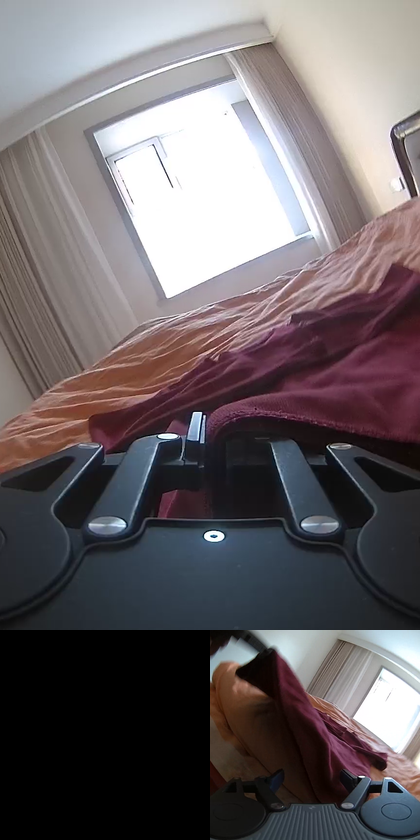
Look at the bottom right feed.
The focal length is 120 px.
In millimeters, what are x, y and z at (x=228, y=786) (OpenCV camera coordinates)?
(-66, 38, 67)

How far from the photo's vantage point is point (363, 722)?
9.475 feet

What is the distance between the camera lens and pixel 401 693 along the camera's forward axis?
2448 mm

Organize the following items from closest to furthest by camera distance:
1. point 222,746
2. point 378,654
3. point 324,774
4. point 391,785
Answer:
1. point 391,785
2. point 324,774
3. point 222,746
4. point 378,654

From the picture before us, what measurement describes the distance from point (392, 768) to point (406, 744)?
92.87 inches

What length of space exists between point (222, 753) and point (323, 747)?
0.586 feet

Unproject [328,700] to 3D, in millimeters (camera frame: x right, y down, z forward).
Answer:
(339, -854, 2877)

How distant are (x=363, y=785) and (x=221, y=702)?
0.394m

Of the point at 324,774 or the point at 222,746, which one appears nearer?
the point at 324,774

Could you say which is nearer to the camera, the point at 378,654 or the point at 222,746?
the point at 222,746

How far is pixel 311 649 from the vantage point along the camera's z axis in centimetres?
213.3

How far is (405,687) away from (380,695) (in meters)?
0.789

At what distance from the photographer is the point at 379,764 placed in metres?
0.355

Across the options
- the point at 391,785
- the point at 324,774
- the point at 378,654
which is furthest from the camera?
the point at 378,654

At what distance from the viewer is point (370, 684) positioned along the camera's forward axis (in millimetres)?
2534

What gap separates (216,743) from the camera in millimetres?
175

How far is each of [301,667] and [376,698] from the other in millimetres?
2025

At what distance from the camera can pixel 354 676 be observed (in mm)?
2566

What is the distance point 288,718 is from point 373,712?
311.8 cm

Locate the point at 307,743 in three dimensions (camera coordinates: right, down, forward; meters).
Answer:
(-0.009, 0.010, 0.145)

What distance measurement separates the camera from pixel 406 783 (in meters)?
0.376

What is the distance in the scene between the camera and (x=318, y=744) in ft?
0.473
